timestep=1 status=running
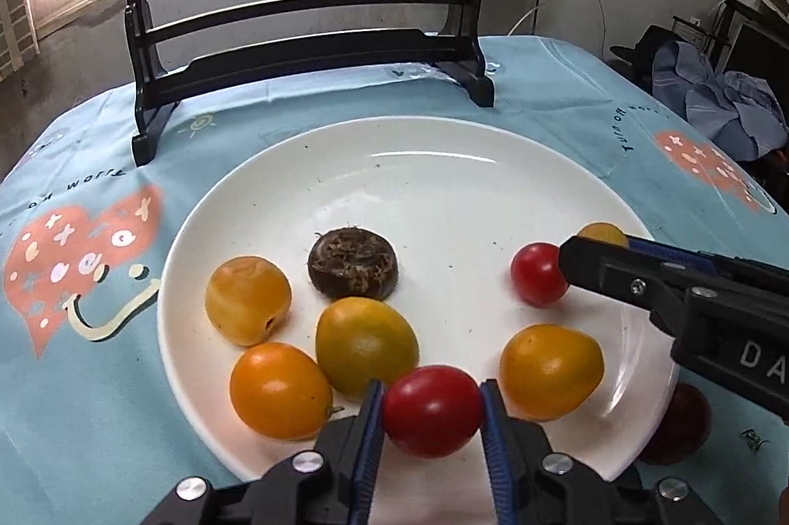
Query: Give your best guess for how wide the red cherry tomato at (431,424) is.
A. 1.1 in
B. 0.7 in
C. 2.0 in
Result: A.
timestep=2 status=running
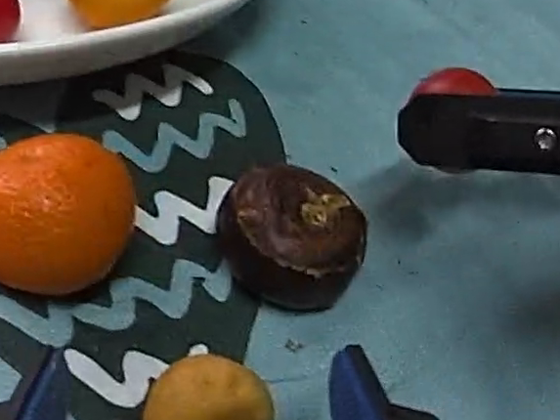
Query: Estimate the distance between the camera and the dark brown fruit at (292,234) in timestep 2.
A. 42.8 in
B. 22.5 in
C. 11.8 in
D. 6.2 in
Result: D.
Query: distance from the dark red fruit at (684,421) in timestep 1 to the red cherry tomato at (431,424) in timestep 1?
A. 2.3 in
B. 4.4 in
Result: B.
